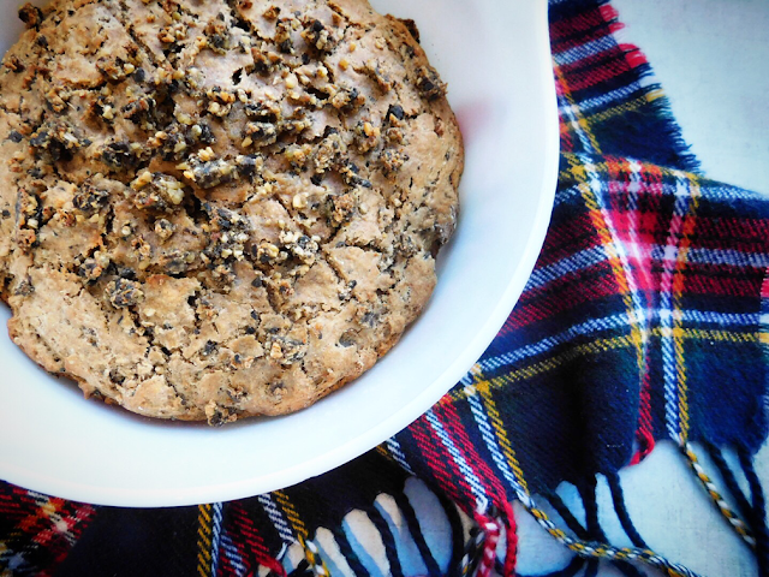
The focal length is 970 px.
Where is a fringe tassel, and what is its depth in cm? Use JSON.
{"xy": [716, 495], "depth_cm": 45.9}
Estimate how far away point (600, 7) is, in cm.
48.8
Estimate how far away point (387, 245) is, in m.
0.392
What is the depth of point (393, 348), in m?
0.406
